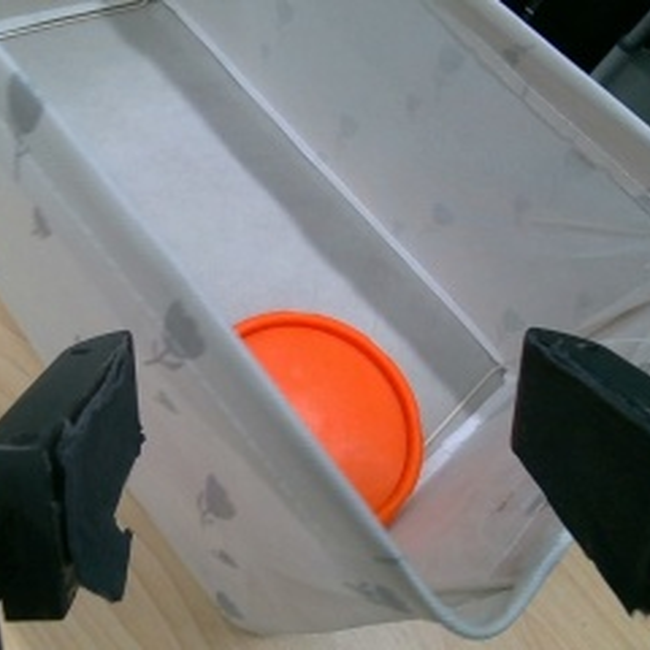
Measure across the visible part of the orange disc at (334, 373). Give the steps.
Actual size ≈ 12.5 cm
Edge pixels: (288, 312), (416, 480)
Apparent size = √((416 − 288)² + (480 − 312)²) = 211 px
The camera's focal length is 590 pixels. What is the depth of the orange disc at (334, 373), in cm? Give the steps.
Depth = focal length × actual size / apparent size = 590 × 12.5 / 211 = 35.0 cm
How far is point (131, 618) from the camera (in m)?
0.299
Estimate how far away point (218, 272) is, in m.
0.416
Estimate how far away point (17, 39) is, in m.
0.458
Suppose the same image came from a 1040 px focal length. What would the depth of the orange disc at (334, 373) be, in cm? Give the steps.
Depth = focal length × actual size / apparent size = 1040 × 12.5 / 211 = 61.6 cm
